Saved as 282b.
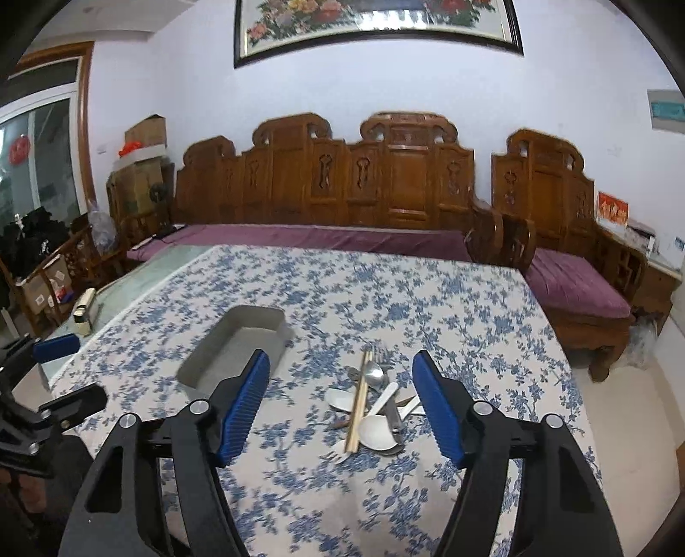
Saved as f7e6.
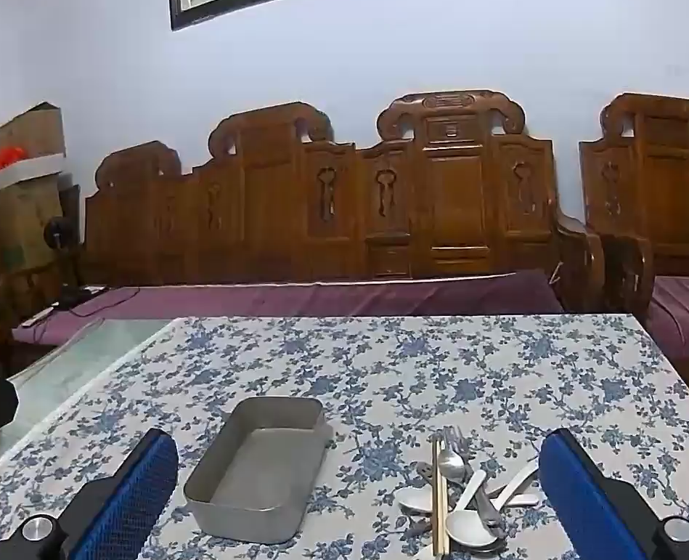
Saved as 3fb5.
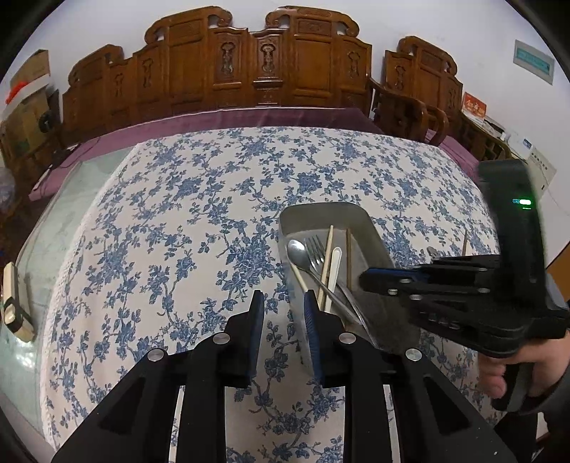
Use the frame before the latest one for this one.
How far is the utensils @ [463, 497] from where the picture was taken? It's roughly 41.7 centimetres from the lens.
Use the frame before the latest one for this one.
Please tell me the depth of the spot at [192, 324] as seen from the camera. 103.0 centimetres from the camera.
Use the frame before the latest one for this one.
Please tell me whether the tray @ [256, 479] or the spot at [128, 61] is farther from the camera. The spot at [128, 61], I'd say.
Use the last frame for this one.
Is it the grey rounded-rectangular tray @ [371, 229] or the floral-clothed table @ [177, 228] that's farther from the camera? The floral-clothed table sits farther back.
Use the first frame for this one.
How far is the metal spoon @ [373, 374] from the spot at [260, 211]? I'd say 145.1 centimetres.
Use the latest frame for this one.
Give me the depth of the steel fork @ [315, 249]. I'd say 30.2 centimetres.
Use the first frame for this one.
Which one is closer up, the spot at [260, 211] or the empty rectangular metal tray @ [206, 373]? It looks like the empty rectangular metal tray @ [206, 373] is nearer.
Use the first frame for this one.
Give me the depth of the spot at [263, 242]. 125.0 centimetres or so.
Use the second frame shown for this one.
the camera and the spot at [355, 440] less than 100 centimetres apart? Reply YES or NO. YES.
